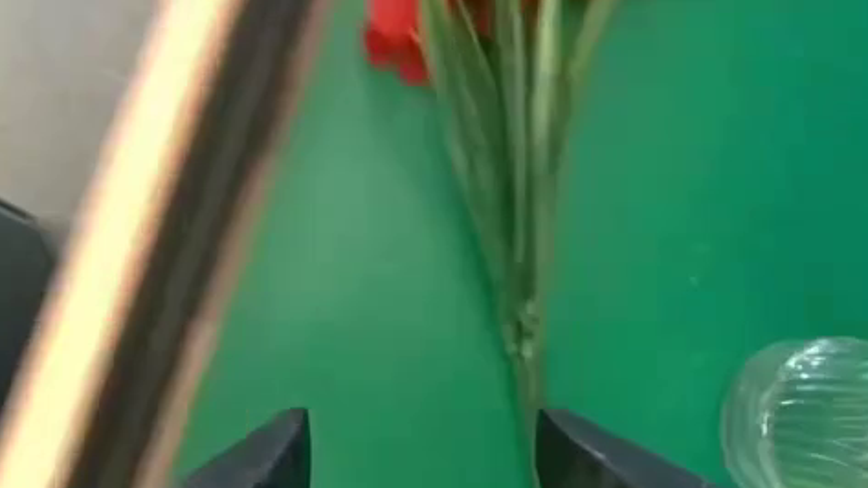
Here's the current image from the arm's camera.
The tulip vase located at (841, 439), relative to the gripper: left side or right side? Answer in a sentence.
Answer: For the tulip vase located at (841, 439), it's right.
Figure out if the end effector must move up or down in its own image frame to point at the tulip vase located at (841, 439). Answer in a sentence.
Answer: The answer is down.
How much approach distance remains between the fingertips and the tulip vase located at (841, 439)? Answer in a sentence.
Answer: I'd say 8.0 centimeters.
